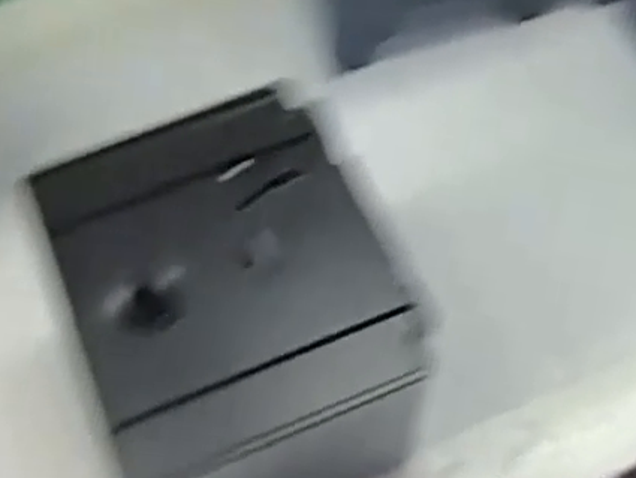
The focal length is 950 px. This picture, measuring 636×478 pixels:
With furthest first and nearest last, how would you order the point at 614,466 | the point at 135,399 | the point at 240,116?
the point at 614,466 → the point at 240,116 → the point at 135,399

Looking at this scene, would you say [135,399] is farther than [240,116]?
No

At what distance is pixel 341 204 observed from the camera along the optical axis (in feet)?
1.334

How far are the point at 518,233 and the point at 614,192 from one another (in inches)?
2.51

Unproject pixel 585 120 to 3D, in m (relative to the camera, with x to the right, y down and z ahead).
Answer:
(0.171, -0.075, 0.608)

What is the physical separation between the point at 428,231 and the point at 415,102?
87mm

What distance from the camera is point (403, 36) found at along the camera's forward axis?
60.6 centimetres

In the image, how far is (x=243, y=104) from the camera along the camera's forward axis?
445mm

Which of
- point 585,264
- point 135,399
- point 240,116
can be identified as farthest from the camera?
point 585,264

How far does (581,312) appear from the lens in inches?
22.61

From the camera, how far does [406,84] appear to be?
63.0cm

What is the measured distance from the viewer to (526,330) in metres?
0.581

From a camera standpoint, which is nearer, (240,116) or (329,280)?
(329,280)

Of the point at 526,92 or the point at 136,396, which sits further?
the point at 526,92

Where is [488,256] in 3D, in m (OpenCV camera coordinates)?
(0.108, 0.011, 0.599)

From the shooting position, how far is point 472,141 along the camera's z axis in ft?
2.044

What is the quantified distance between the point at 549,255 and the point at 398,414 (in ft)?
0.568

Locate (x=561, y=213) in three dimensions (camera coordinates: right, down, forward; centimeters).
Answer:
(15.4, -1.6, 59.9)

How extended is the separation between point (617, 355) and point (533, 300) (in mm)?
62

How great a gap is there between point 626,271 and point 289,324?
10.79 inches

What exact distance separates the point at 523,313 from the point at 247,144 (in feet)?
0.786

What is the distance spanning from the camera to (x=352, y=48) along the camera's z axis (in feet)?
1.969

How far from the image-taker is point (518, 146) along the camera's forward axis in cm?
61.6
